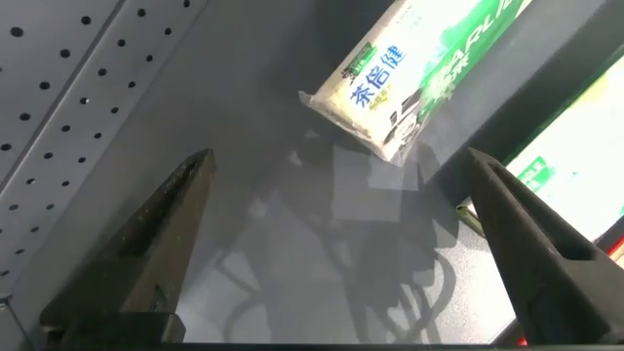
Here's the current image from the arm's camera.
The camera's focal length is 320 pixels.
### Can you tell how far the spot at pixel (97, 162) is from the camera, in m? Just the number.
0.260

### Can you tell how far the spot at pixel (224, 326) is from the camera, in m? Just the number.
0.207

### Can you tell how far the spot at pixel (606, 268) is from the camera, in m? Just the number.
0.074

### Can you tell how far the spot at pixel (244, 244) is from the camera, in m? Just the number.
0.209

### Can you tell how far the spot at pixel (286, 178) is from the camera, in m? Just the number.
0.203

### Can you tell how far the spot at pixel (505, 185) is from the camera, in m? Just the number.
0.102

